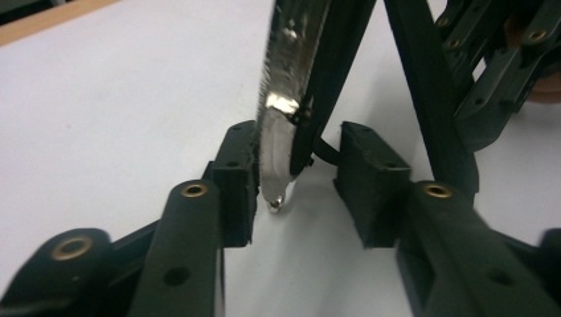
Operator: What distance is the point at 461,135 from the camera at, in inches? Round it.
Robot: 5
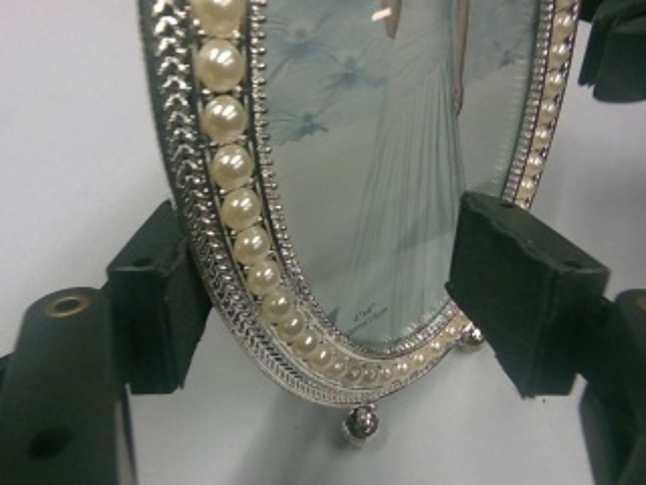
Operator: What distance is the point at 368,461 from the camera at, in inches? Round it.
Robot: 5
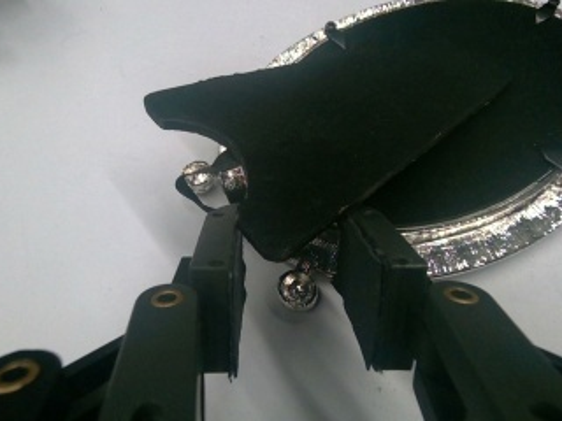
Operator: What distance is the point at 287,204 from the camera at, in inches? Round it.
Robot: 4
